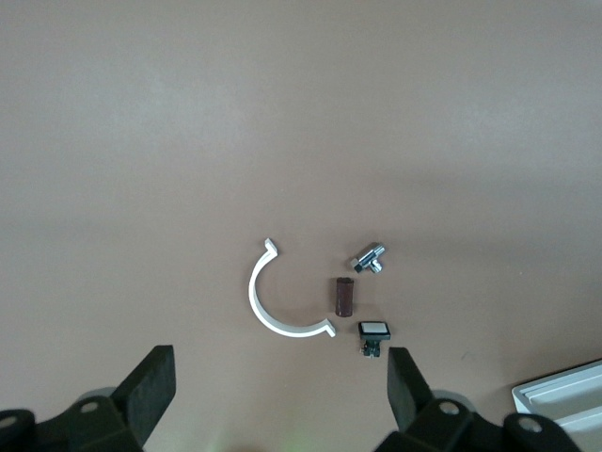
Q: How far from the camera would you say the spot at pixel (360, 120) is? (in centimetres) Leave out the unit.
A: 55.6
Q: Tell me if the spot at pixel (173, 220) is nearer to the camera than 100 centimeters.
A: yes
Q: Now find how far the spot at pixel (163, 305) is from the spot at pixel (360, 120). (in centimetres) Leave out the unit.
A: 45.2
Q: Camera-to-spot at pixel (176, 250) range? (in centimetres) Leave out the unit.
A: 60.6
